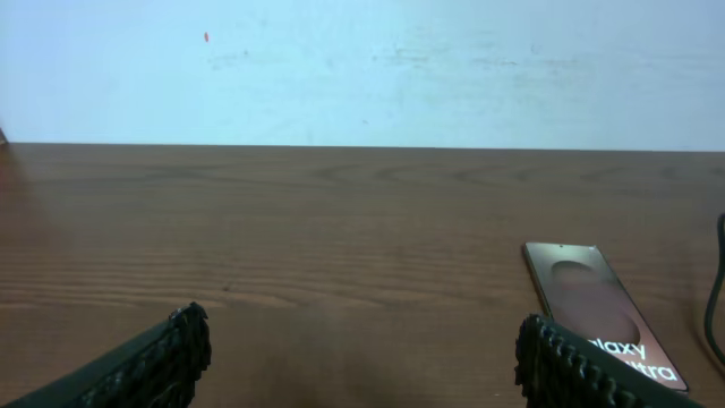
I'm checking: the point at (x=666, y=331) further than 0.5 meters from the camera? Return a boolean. false
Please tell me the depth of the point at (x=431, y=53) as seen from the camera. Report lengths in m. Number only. 0.536
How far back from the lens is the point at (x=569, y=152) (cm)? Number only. 63.4
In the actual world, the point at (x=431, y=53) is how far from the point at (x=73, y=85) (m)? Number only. 0.522
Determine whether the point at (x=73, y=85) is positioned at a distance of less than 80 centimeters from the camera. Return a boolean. true
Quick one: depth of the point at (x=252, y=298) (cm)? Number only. 32.6
